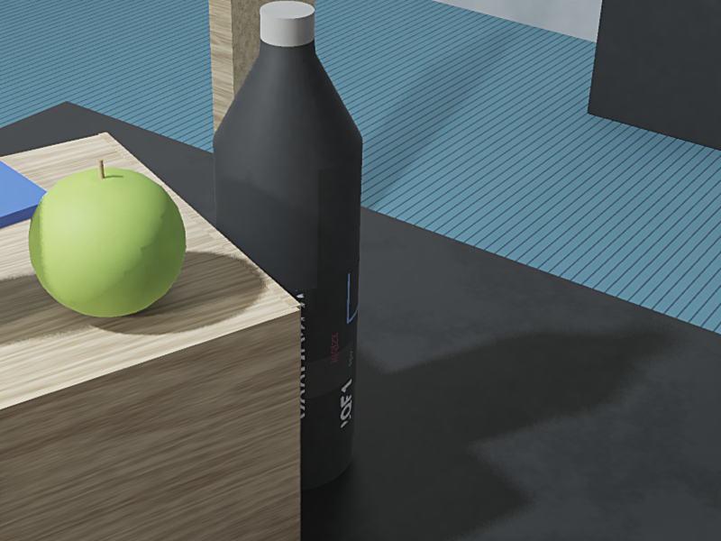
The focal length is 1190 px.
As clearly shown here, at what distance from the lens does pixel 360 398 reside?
87.0 cm

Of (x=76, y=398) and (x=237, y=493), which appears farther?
(x=237, y=493)

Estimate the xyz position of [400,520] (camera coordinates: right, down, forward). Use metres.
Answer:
(0.026, 0.160, 0.760)

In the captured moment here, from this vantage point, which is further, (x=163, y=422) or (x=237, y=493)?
(x=237, y=493)

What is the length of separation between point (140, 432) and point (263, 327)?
0.08 metres

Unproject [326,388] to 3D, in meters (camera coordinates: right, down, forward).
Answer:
(-0.021, 0.074, 0.748)

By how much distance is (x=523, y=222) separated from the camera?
9.367ft

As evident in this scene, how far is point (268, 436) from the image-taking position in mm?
661

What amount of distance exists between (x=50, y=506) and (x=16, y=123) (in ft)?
2.47

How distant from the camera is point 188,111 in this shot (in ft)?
11.04

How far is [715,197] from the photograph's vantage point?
3.00 meters

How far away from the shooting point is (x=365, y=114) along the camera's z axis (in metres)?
3.38

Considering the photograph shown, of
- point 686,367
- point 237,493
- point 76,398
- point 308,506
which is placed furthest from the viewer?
point 686,367

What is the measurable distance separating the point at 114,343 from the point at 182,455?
0.245 feet

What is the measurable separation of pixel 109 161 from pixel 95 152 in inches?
0.68

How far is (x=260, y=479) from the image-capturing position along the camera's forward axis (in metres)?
0.67

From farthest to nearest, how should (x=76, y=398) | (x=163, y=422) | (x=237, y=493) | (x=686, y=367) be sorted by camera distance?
(x=686, y=367) → (x=237, y=493) → (x=163, y=422) → (x=76, y=398)

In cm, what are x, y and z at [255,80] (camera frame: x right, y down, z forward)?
(-5.9, -10.6, 66.6)

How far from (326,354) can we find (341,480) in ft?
0.34

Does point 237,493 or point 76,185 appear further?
point 237,493

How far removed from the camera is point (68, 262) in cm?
57.8

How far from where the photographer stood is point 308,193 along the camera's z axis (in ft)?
2.20
